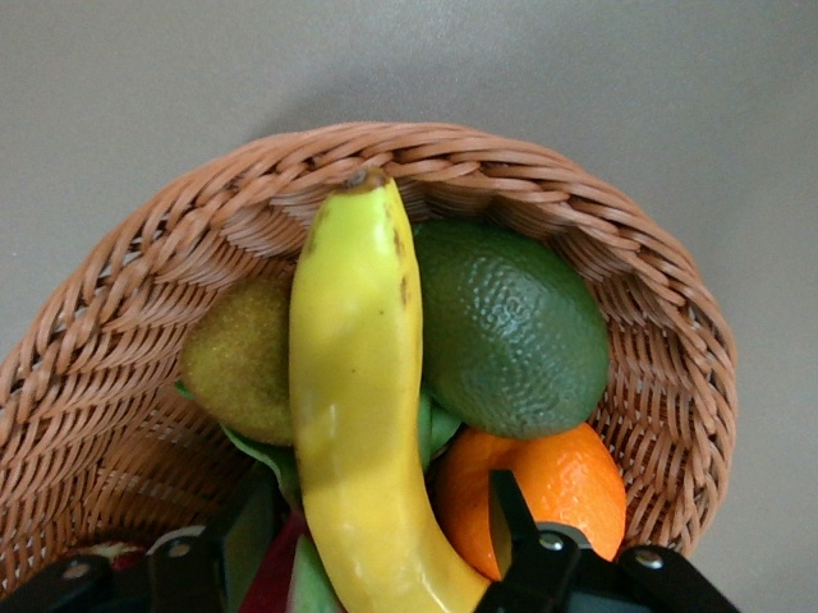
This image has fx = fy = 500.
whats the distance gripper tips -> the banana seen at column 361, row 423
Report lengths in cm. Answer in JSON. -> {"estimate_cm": 4.6}
